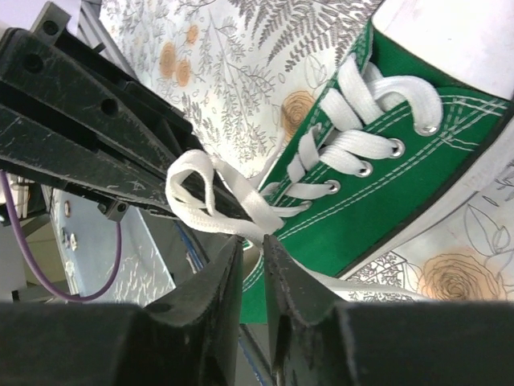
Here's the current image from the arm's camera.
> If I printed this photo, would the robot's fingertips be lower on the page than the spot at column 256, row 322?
No.
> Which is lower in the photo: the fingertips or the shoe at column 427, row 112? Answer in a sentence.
The fingertips are lower in the photo.
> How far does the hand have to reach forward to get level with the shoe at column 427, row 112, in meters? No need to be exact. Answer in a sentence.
In the gripper's forward direction, the gap from the tips to the shoe at column 427, row 112 measures 0.03 meters.
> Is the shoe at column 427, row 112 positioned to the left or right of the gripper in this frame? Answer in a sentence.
The side of the gripper that the shoe at column 427, row 112 is on is the right.
